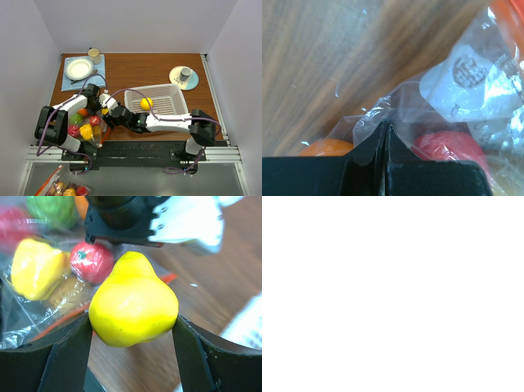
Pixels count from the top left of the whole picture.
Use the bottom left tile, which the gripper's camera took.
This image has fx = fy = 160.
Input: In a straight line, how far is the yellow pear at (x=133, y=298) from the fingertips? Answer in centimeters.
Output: 4.1 cm
